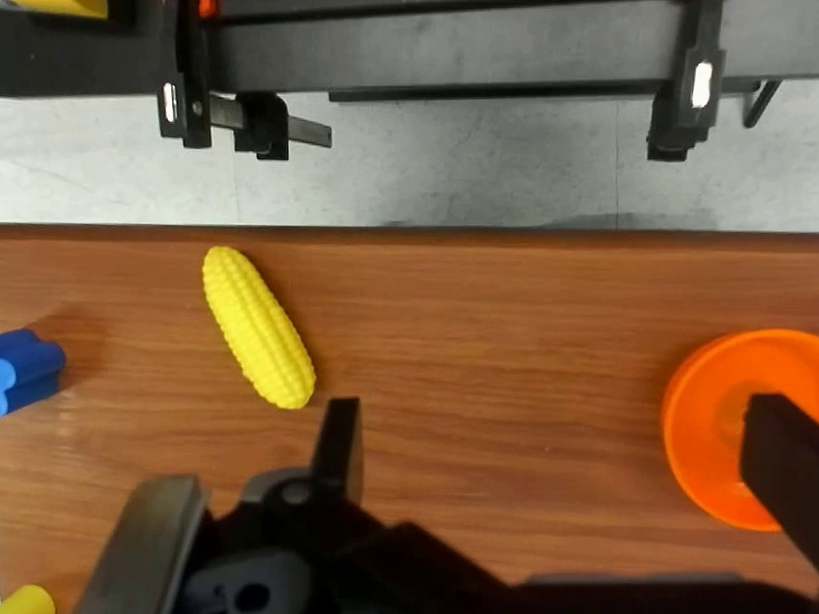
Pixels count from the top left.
The longest measurement of the yellow corn cob located at (259, 328) is around 93 mm.
The distance from the camera to the yellow corn cob located at (259, 328) is 350 mm.
From the image, the width of the yellow corn cob located at (259, 328) is estimated at 33 mm.
